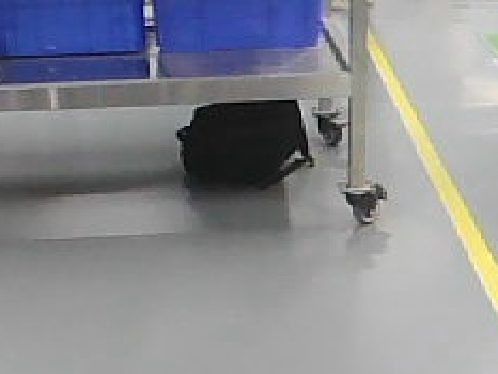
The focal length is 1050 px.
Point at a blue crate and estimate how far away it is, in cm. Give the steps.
Position in the image: (240, 9)
Edge pixels: (157, 11), (321, 6)
Size in the image = sqrt((321 - 157)^2 + (11 - 6)^2) = 164 px
True size: about 42.9 cm
Depth = focal length * true size / size in the image = 1050 * 42.9 / 164 = 274.7 cm
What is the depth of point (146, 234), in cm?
259.7
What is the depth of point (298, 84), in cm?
246.8
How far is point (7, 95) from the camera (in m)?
2.44
